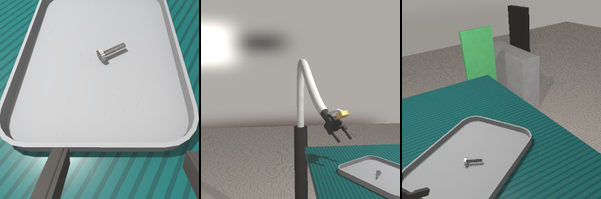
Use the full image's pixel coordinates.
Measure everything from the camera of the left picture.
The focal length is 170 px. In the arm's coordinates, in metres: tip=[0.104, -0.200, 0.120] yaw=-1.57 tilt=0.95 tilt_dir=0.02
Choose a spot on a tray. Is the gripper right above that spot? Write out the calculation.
Tray: pixel (93, 90)
Where the gripper would land if lowered straight down: (120, 176)
Gap right in the picture ≈ -0.036 m
Gap up in the picture ≈ 0.103 m
Picture right, in the arm's axes = (cos(yaw), sin(yaw)) = (cos(-1.57), sin(-1.57)) = (0.001, -1.000)
Picture up, in the arm's axes = (-sin(yaw), cos(yaw)) = (1.000, 0.001)
Move = gap right × picture right + gap up × picture up = -0.036 × (0.001, -1.000) + 0.103 × (1.000, 0.001) = (0.103, 0.036) m
Target = tip + move = (0.104, -0.200) + (0.103, 0.036) = (0.207, -0.164) m
Length of the move = √(0.103² + 0.036²) = 0.109 m
Lined up (within 0.02 m)? 0.109 ≥ 0.02, so no
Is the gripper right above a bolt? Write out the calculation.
Bolt: pixel (110, 51)
Where the gripper would land if lowered straight down: (120, 176)
Gap right in the picture ≈ -0.014 m
Gap up in the picture ≈ 0.163 m
Picture right, in the arm's axes = (cos(yaw), sin(yaw)) = (cos(-1.57), sin(-1.57)) = (0.001, -1.000)
Picture up, in the arm's axes = (-sin(yaw), cos(yaw)) = (1.000, 0.001)
Move = gap right × picture right + gap up × picture up = -0.014 × (0.001, -1.000) + 0.163 × (1.000, 0.001) = (0.163, 0.014) m
Target = tip + move = (0.104, -0.200) + (0.163, 0.014) = (0.267, -0.186) m
Length of the move = √(0.163² + 0.014²) = 0.164 m
Lined up (within 0.02 m)? 0.164 ≥ 0.02, so no
